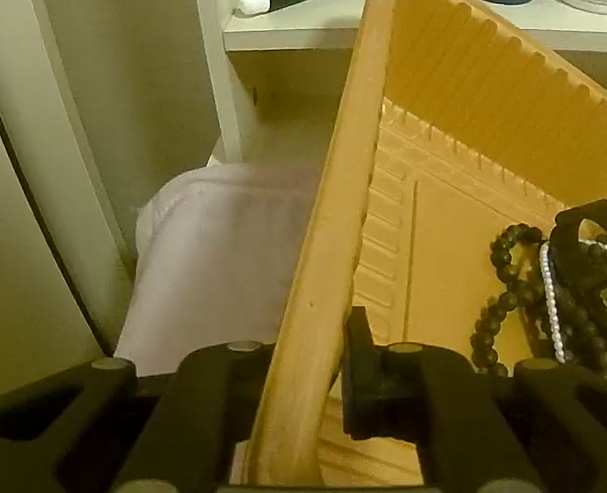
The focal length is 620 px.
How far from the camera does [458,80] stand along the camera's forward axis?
0.965 feet

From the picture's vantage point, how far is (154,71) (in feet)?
1.547

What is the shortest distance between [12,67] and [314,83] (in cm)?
23.4

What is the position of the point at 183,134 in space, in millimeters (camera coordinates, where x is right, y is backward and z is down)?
(-104, -515, -95)

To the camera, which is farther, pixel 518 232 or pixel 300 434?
pixel 518 232

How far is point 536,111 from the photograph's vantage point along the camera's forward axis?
302mm

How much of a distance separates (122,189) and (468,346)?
0.417 meters

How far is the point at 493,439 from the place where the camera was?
0.240 ft

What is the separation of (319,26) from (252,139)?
0.332 ft

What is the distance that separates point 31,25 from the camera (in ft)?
1.303

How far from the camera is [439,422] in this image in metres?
0.078

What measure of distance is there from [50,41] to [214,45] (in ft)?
0.545

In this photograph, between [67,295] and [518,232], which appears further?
[67,295]

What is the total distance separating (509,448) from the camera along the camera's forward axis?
7.1 centimetres

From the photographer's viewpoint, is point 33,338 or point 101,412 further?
point 33,338

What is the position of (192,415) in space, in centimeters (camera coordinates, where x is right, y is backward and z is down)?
(-1.5, -8.2, 2.3)

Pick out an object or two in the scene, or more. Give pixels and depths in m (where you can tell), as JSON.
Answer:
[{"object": "white pearl string", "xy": [553, 307]}, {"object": "dark bead necklace", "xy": [499, 315]}, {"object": "orange plastic tray", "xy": [462, 106], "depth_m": 0.303}, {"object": "cream shelf", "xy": [594, 31], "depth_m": 0.303}]

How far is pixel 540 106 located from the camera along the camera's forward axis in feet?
0.981
